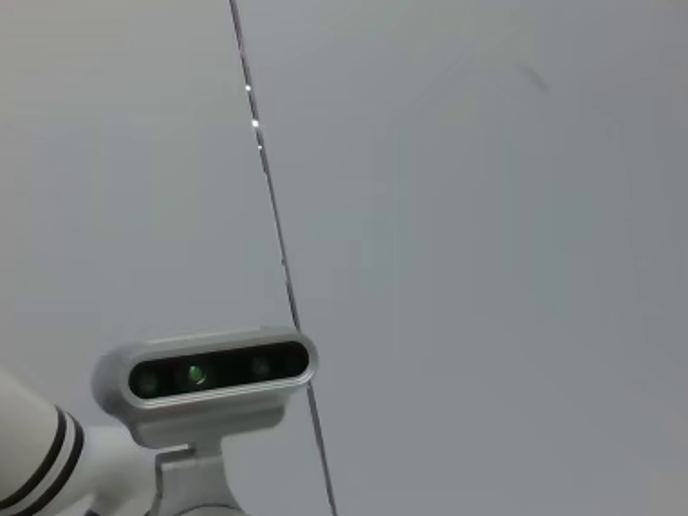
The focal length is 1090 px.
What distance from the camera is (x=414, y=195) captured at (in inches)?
34.86

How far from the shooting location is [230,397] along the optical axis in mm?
473

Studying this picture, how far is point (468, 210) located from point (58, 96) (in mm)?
335

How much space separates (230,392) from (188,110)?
42.3 cm

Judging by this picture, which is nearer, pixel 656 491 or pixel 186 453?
pixel 186 453

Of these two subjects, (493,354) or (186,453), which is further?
(493,354)

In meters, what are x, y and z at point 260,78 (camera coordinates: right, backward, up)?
(-0.066, -0.864, 0.143)

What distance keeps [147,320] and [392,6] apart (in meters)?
0.32

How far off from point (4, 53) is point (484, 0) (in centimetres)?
38.5

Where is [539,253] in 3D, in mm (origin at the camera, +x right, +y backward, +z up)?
(162, -905, 4)

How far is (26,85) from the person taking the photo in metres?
0.83

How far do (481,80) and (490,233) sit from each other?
5.04 inches

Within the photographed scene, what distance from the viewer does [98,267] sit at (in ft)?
2.73

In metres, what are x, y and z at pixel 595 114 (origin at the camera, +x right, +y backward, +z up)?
(0.213, -0.918, 0.122)

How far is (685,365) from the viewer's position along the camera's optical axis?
925 millimetres

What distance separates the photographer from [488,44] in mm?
903

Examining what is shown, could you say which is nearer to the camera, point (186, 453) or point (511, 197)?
point (186, 453)

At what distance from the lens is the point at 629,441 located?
2.997 ft

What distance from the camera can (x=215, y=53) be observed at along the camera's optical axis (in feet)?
2.81

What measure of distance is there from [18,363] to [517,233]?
403 millimetres

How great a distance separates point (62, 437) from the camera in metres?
0.53
